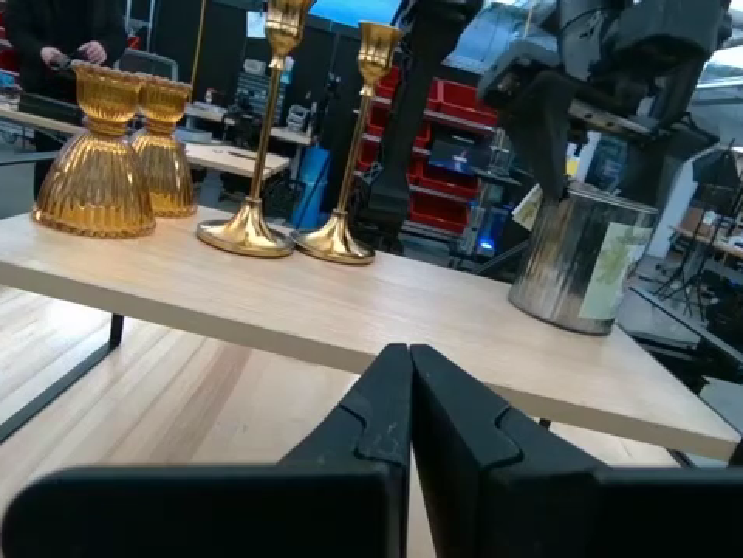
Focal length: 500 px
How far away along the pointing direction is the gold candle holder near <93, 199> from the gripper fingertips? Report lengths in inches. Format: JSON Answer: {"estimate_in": 7}
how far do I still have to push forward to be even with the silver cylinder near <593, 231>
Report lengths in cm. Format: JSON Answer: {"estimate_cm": 22}
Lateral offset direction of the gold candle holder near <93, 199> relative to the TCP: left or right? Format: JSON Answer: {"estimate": "left"}
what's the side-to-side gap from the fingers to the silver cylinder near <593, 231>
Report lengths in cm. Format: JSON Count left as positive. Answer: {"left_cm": -14}
